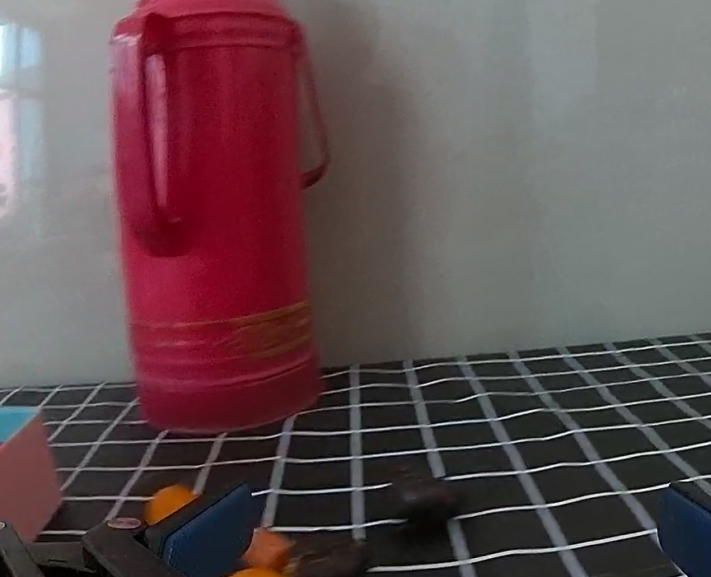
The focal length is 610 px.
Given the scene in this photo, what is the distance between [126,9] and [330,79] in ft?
0.69

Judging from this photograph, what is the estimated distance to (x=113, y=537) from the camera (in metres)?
0.09

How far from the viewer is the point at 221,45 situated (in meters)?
0.38

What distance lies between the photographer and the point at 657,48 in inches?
20.59

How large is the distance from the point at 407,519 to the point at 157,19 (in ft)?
1.05

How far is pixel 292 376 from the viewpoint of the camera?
43.6 cm

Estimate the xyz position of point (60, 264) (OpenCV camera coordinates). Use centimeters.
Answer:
(-28.4, -2.7, 54.3)

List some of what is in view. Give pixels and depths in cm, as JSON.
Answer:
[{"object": "tall pink thermos", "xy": [220, 198], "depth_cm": 39.4}]

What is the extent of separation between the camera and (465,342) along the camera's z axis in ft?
1.84

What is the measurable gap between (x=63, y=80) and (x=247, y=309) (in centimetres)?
31.8

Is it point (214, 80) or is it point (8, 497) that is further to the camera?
point (214, 80)

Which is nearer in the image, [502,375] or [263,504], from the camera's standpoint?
[263,504]

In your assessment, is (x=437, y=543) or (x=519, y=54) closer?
(x=437, y=543)

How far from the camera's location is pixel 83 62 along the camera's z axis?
517mm

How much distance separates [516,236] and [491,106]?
0.399ft

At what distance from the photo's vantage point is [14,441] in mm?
272

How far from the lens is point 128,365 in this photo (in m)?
0.56

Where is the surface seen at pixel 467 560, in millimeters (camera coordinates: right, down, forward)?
(47, 119, 250)
